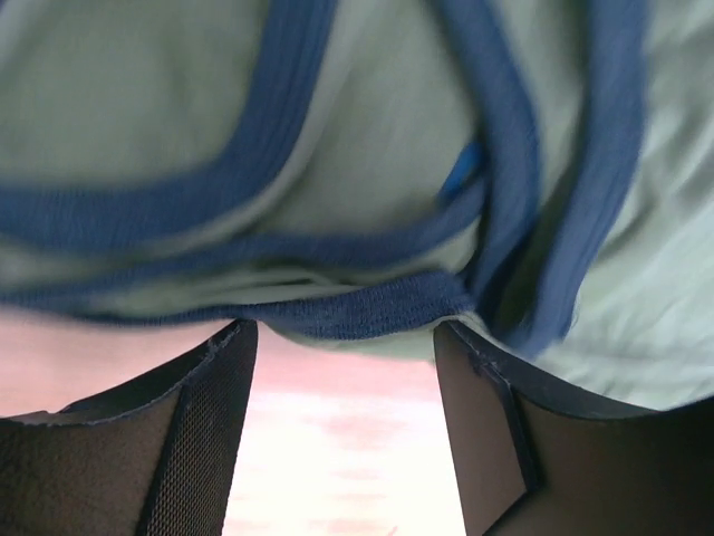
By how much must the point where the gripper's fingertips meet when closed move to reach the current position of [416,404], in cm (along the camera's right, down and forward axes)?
(2.8, 3.9, 3.7)

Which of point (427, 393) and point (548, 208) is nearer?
point (548, 208)

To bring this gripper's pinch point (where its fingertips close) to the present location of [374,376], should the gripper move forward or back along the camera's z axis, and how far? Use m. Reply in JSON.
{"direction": "forward", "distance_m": 0.025}

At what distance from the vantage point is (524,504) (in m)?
0.074

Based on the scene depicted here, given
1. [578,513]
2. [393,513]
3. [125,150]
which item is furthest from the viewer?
[393,513]

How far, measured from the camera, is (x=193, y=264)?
13.5cm

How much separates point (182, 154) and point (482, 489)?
11.5 centimetres

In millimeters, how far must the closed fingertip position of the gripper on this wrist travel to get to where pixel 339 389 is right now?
37

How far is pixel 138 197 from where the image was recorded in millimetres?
123

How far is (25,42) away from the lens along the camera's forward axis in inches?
4.09

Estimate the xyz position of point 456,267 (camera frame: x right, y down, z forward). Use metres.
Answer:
(0.035, -0.001, 0.154)

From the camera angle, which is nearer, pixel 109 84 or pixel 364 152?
pixel 109 84

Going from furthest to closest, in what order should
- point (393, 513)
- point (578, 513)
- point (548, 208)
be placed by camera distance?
point (393, 513) → point (548, 208) → point (578, 513)

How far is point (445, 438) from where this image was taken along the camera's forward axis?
0.201 meters

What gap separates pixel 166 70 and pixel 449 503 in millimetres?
224

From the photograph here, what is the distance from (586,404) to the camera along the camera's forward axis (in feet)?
0.243

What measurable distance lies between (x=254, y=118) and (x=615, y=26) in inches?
4.41

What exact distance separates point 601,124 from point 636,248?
58 millimetres

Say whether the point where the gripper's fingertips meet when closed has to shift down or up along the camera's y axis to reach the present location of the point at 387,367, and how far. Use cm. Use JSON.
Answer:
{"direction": "down", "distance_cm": 2.0}

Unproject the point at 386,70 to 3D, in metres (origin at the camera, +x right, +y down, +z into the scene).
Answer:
(0.008, -0.057, 0.125)

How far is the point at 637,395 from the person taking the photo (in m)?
0.216

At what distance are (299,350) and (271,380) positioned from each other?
0.016 m

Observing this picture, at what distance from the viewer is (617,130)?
0.473 feet

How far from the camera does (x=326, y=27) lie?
11.4cm

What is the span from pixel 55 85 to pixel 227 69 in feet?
0.139

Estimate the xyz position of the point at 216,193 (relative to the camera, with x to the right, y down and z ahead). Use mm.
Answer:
(-41, -22, 126)

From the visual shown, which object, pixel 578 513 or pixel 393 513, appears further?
pixel 393 513
